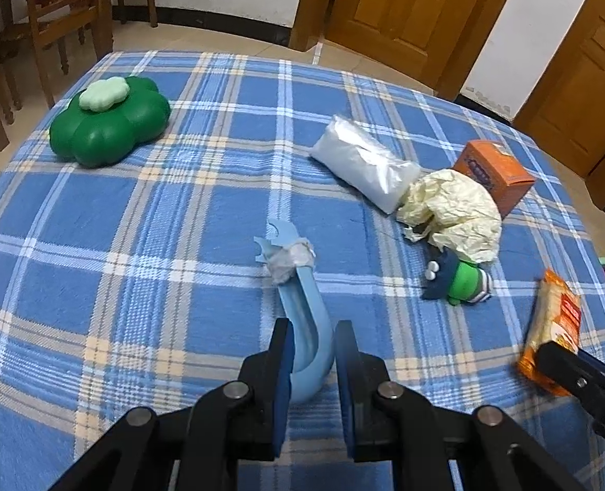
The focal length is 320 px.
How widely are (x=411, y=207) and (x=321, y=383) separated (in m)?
0.121

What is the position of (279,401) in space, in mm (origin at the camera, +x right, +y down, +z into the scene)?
(-6, 41, 77)

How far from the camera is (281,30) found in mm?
1529

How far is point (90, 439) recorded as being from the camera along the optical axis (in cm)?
10.0

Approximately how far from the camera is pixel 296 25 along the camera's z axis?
58.37 inches

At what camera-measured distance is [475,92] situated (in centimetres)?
140.7

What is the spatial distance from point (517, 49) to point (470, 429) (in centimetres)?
178.4

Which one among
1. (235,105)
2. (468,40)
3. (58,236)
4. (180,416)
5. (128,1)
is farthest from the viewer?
(128,1)

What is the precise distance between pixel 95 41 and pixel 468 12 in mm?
1852

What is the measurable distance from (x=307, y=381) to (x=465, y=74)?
1.769 meters

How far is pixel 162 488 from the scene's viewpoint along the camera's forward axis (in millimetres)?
54

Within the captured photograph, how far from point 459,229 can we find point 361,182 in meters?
0.068

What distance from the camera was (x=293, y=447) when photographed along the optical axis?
0.118m

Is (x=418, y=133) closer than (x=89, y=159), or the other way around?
(x=89, y=159)

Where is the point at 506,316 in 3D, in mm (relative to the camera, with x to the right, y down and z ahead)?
(131, 46, 175)

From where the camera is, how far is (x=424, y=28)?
4.719ft

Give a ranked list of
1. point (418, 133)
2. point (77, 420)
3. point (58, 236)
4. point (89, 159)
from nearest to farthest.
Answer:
point (77, 420), point (58, 236), point (89, 159), point (418, 133)

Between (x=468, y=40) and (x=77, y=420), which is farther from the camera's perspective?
(x=468, y=40)

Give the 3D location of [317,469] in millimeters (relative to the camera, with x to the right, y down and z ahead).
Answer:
(5, 96, 114)

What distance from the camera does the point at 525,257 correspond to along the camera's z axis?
0.209 m

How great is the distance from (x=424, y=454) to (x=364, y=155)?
0.564 ft

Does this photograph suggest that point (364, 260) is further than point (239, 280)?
Yes

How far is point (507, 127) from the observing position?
0.346m
